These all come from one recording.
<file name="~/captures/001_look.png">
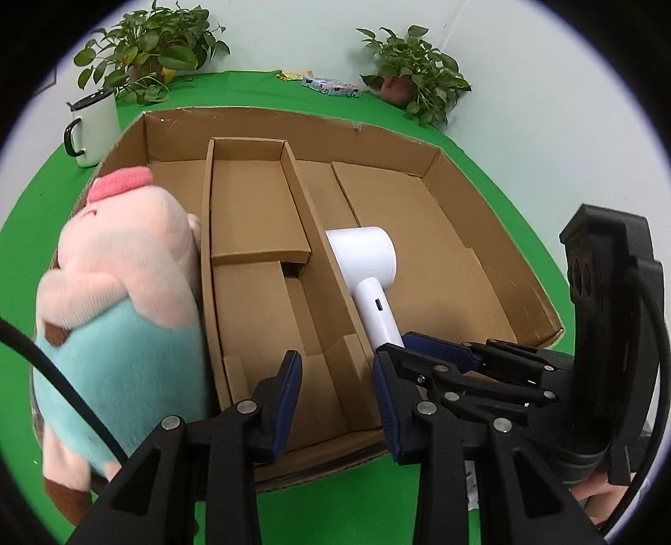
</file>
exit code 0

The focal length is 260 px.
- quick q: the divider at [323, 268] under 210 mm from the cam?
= yes
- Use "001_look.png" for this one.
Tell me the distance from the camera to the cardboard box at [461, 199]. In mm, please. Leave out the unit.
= 335
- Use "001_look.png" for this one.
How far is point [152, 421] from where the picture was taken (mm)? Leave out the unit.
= 68
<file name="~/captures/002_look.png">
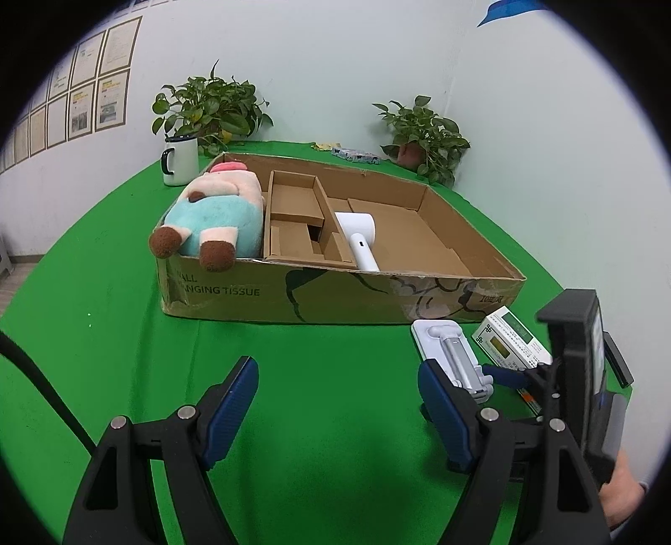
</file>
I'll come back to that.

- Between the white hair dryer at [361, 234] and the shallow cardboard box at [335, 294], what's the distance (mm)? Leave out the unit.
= 121
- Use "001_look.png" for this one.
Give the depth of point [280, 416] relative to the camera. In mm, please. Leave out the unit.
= 75
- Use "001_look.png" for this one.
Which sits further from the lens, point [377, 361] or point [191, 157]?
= point [191, 157]
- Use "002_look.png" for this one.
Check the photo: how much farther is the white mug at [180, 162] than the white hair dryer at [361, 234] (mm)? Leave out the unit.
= 110
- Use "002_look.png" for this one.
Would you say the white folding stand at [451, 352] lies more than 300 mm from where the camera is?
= no
